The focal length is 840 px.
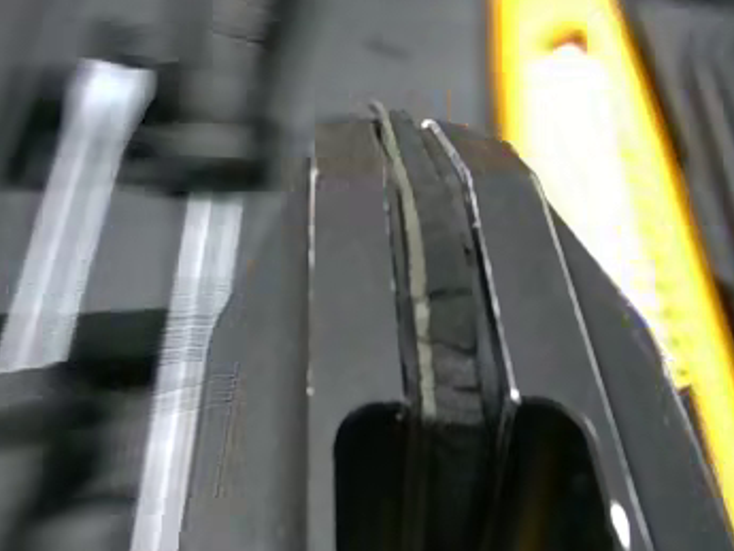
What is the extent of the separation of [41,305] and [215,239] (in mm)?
32

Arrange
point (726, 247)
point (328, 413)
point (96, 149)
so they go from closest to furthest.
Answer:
point (328, 413) → point (726, 247) → point (96, 149)

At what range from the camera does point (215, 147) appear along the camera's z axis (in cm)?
15.2

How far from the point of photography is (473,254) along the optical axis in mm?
68

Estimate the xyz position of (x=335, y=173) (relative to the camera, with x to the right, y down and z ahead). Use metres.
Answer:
(-0.003, -0.009, 0.074)

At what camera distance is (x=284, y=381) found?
0.196 ft

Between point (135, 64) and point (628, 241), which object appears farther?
point (135, 64)

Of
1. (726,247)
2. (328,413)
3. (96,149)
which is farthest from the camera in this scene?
(96,149)

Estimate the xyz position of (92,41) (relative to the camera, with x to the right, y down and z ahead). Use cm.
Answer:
(-6.0, -5.1, 17.8)

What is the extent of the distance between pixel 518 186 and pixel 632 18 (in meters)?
0.107

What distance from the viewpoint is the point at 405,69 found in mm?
164

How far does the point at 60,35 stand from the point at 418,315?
0.144 m

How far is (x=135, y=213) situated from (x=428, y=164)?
92 millimetres

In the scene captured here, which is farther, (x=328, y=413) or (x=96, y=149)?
(x=96, y=149)

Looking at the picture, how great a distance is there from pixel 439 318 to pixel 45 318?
0.333 ft

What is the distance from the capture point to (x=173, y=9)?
175 mm

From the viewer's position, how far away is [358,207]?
0.070 metres

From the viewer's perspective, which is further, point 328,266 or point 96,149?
point 96,149

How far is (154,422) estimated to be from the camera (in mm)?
137

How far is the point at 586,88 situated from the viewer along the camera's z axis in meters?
0.151

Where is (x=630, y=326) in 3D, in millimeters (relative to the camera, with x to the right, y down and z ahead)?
(20, 4, 65)

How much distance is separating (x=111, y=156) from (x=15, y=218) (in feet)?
0.069

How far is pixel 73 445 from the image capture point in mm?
136
